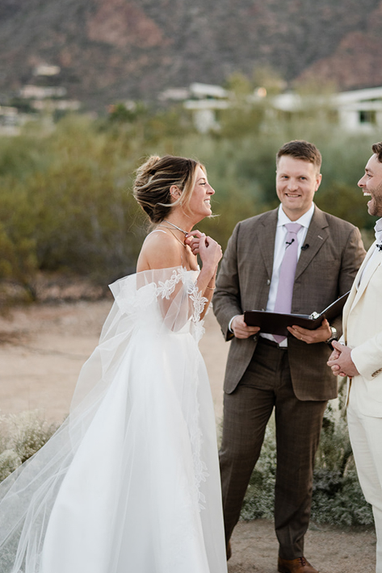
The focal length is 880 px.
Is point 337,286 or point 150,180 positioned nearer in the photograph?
point 150,180

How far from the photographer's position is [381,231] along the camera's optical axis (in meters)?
3.96

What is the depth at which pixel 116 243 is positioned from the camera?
16.5 meters

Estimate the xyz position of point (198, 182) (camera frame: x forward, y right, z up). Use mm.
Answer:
(4054, 34, 483)

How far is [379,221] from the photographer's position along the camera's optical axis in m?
4.06

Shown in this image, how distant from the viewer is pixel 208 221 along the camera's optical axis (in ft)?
54.1

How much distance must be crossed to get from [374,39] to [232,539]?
6852 centimetres

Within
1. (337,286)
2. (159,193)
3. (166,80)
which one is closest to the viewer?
(159,193)

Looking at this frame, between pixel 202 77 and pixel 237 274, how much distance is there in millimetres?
60937

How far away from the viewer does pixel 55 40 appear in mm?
73262

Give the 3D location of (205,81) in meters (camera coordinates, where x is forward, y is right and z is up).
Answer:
(63.63, 1.06, 15.07)

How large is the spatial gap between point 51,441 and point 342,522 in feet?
7.83

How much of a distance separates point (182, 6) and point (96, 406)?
7589 centimetres

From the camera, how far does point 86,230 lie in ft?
54.2

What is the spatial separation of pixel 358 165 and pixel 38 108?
34.7 meters

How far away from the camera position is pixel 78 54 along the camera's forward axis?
70515 mm

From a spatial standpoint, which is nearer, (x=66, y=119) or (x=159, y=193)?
(x=159, y=193)

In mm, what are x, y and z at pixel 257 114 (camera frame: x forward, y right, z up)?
(27072, 2065, 5388)

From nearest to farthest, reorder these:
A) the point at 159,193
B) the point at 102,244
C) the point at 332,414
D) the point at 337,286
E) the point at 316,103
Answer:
the point at 159,193 < the point at 337,286 < the point at 332,414 < the point at 102,244 < the point at 316,103

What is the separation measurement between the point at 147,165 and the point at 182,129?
2459 centimetres

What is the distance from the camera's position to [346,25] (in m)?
71.7

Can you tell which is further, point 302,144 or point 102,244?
point 102,244

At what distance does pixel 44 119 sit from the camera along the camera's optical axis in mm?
29683
